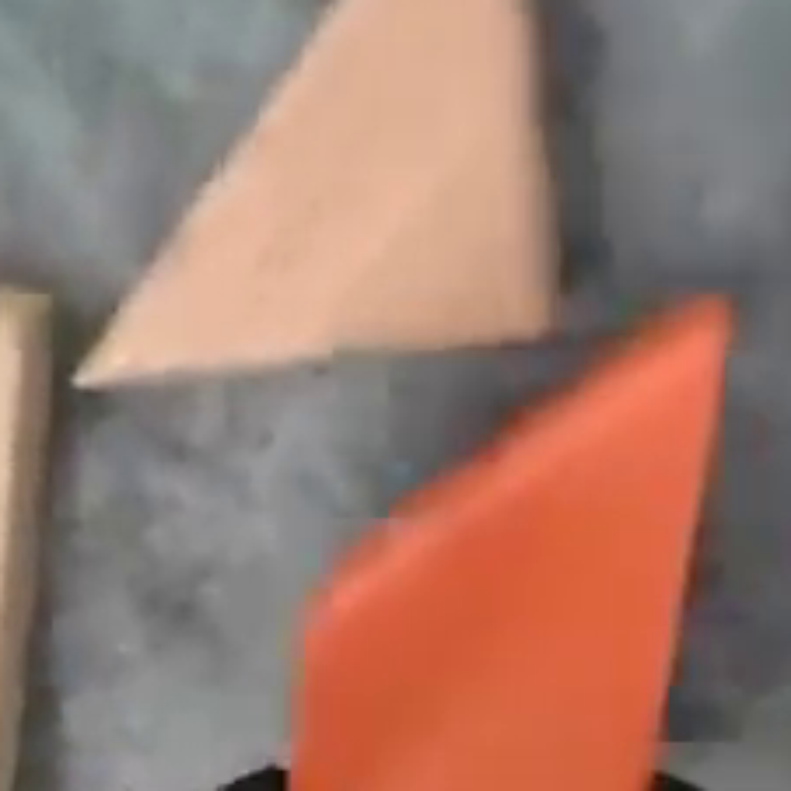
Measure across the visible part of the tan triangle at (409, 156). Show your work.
True size ≈ 2.2 cm
Edge pixels: (288, 71), (557, 261)
Apparent size = √((557 - 288)² + (261 - 71)²) = 329 px
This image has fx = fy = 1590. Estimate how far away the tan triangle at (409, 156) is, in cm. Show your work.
Depth = focal length × true size / apparent size = 1590 × 2.2 / 329 = 10.6 cm
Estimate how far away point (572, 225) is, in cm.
11.2
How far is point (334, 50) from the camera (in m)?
0.101
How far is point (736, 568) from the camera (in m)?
0.122
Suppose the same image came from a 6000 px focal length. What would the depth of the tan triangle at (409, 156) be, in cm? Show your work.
Depth = focal length × true size / apparent size = 6000 × 2.2 / 329 = 40.1 cm
